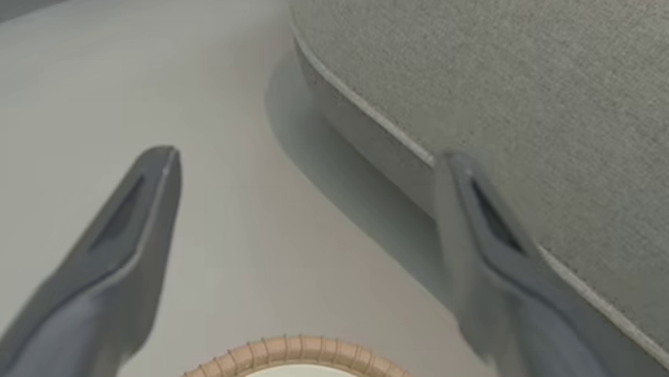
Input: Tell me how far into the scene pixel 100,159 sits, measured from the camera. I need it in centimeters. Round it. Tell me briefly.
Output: In this image, the depth of pixel 100,159 is roughly 47 centimeters.
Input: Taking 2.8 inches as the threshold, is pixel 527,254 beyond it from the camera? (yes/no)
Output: yes
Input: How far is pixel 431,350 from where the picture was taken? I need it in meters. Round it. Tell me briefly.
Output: In this image, the depth of pixel 431,350 is roughly 0.46 meters.
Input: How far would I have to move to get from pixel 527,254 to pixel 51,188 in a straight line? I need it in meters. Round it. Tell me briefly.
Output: The 3D distance between pixel 527,254 and pixel 51,188 comes to 0.43 meters.
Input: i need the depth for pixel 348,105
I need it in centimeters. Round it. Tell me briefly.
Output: From where the picture was taken, pixel 348,105 is about 44 centimeters away.
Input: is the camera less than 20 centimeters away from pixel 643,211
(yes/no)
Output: no
